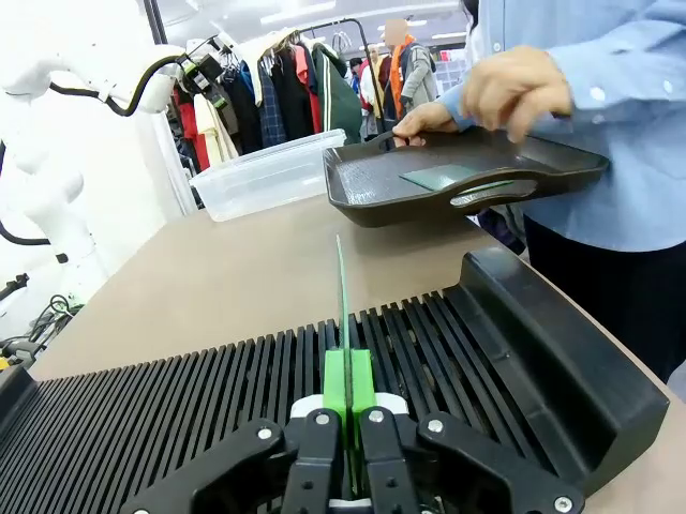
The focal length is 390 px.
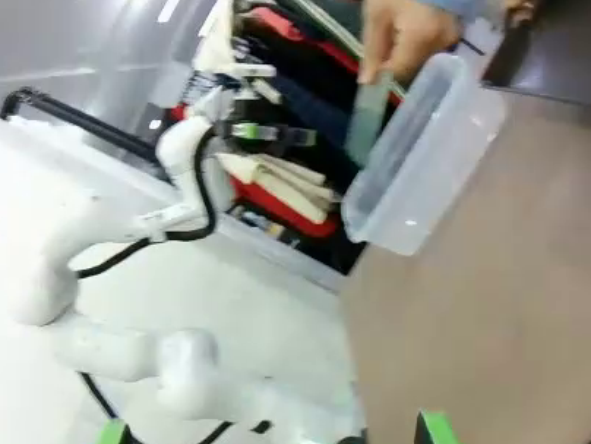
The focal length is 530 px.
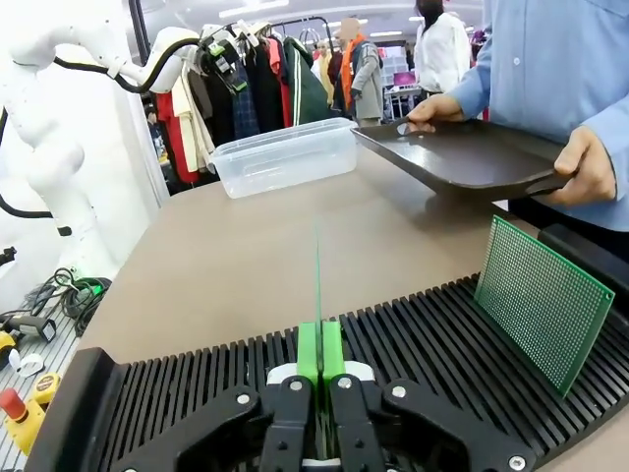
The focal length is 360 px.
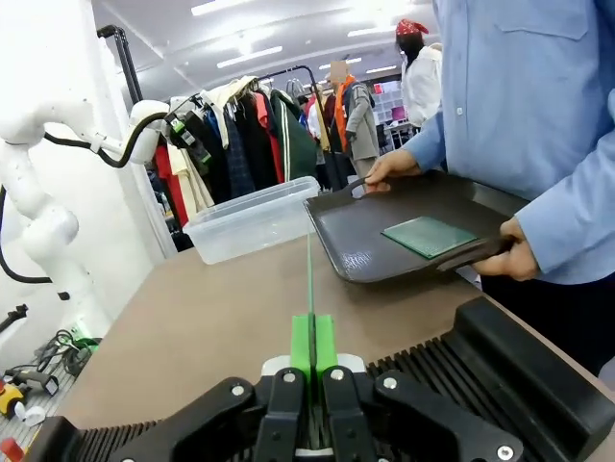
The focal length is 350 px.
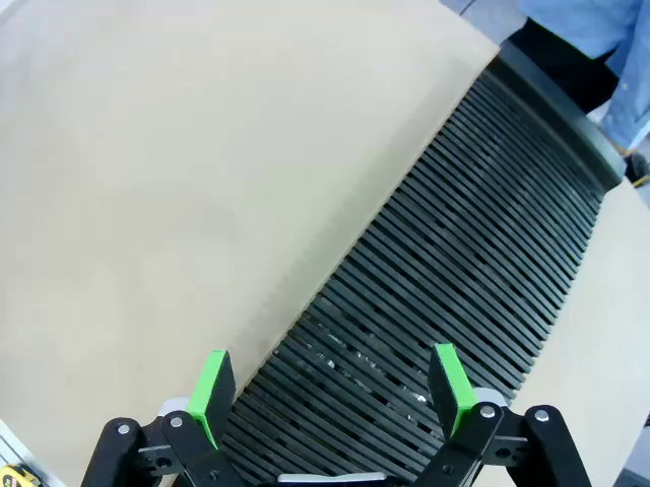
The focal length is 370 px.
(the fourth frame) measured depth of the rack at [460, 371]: 252 mm
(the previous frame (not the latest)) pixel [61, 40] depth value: 1444 mm
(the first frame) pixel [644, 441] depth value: 114 mm
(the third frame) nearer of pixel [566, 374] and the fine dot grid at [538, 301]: Pixel [566, 374]
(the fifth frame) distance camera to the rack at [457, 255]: 258 mm
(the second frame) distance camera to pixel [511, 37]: 660 mm
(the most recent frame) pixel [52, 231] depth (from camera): 234 mm
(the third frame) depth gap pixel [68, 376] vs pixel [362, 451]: 156 mm
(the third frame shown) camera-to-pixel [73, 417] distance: 192 mm
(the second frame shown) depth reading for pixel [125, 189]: 2114 mm
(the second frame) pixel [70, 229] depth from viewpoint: 904 mm
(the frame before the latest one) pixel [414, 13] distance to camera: 4169 mm
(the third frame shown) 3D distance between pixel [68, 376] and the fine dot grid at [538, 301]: 363 mm
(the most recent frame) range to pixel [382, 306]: 243 mm
